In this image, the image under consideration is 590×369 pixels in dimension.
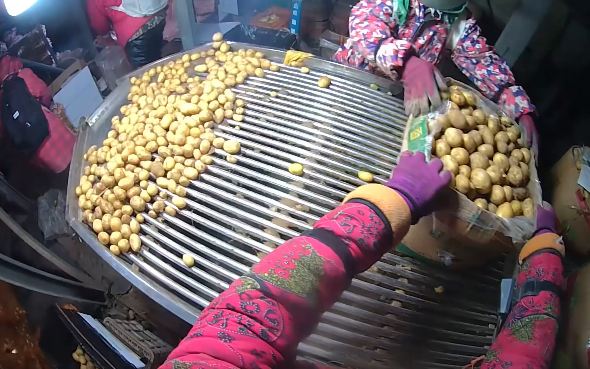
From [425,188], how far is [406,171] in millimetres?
43

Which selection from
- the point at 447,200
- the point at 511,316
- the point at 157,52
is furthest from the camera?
the point at 157,52

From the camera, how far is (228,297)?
0.742ft

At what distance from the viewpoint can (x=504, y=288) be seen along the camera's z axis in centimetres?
28.4

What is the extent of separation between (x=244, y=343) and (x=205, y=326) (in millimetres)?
45

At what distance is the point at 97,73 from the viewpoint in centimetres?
136.8

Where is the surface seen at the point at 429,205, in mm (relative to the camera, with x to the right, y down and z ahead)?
(214, 33, 357)

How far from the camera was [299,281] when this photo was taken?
0.242m

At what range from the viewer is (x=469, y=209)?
366mm

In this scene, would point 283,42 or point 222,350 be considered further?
point 283,42

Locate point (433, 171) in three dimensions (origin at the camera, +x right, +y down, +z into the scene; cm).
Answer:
(21.9, -2.2, 35.2)

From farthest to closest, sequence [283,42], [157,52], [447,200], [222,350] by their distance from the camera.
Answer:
[157,52] > [283,42] > [447,200] > [222,350]

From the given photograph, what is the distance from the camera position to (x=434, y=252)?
47.1 cm

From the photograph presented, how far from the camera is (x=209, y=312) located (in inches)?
8.64

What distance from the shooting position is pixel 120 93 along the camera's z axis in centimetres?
87.4

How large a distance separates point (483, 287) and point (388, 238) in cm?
52.3

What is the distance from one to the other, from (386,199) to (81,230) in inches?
32.09

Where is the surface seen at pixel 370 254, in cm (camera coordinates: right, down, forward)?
(9.4, 8.8, 29.3)

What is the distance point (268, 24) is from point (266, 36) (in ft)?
1.022

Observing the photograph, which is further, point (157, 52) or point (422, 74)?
point (157, 52)

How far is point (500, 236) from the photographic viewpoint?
0.353 m

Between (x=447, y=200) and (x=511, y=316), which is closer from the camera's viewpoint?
(x=511, y=316)

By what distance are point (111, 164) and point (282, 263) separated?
2.346 feet
